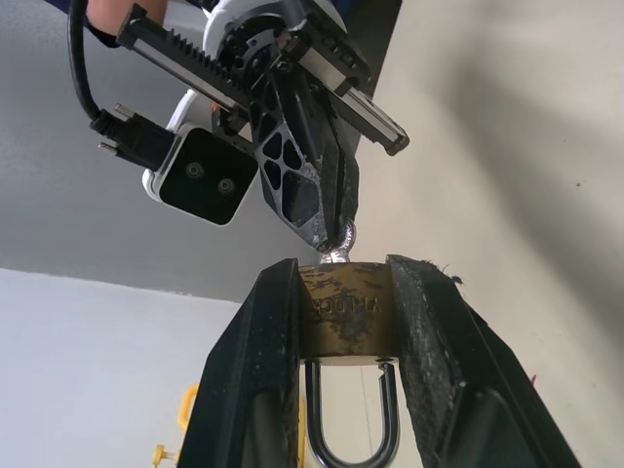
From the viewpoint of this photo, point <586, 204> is 6.5 inches away.
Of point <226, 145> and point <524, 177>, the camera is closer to point <226, 145>.
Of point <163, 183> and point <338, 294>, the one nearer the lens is point <338, 294>.
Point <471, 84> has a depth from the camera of 11.3 inches.
